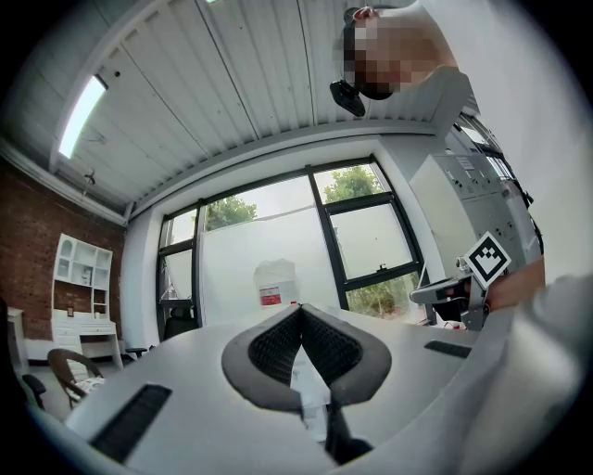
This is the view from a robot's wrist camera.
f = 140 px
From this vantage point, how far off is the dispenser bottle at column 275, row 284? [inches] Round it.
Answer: Looking through the camera, the dispenser bottle at column 275, row 284 is about 31 inches away.
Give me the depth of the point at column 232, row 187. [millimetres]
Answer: From the lens, the point at column 232, row 187 is about 1830 millimetres away.
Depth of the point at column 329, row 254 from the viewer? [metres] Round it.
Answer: Seen from the camera, the point at column 329, row 254 lies at a depth of 1.33 metres.
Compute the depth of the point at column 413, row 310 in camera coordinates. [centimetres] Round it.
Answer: The distance between the lens and the point at column 413, row 310 is 114 centimetres.
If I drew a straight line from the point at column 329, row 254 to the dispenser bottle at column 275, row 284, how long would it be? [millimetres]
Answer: The 3D distance between the point at column 329, row 254 and the dispenser bottle at column 275, row 284 comes to 710 millimetres.
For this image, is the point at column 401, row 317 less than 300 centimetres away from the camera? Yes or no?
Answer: yes
